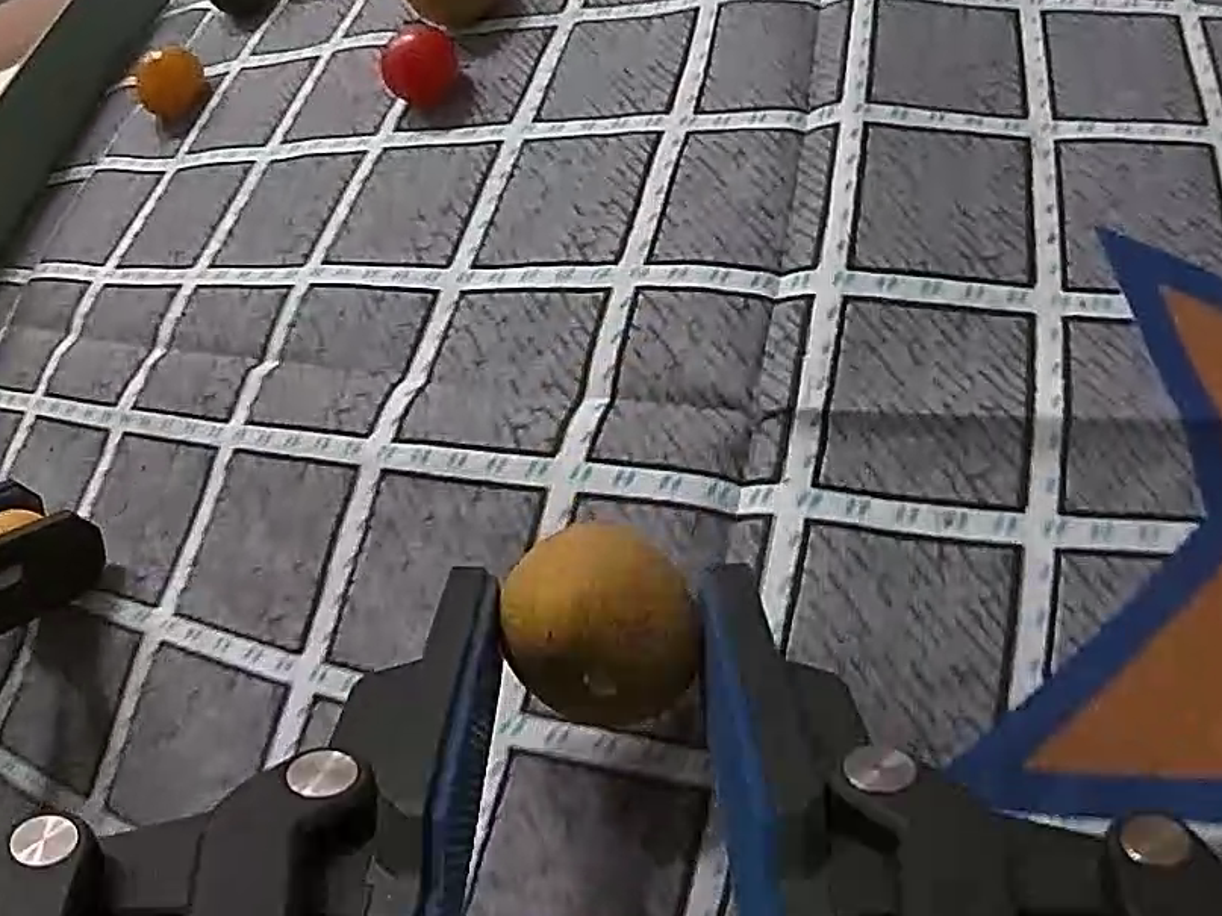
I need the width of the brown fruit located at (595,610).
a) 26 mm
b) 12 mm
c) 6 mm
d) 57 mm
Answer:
a
